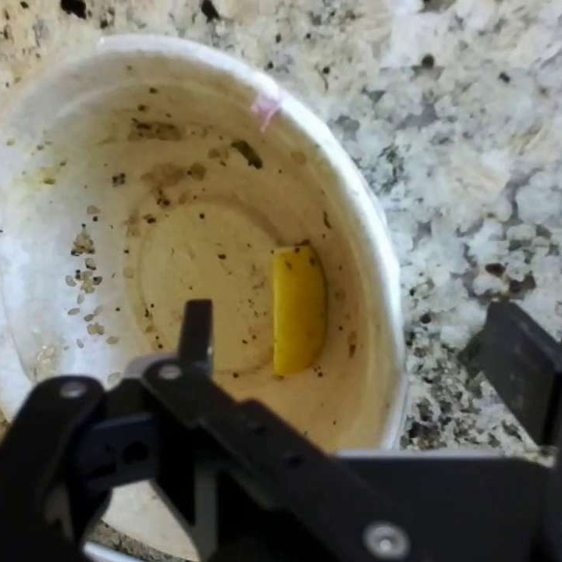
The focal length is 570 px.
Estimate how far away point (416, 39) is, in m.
0.211
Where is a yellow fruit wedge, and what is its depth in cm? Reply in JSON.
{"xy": [299, 275], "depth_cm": 23.1}
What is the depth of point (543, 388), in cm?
14.4
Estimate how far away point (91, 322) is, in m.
0.265
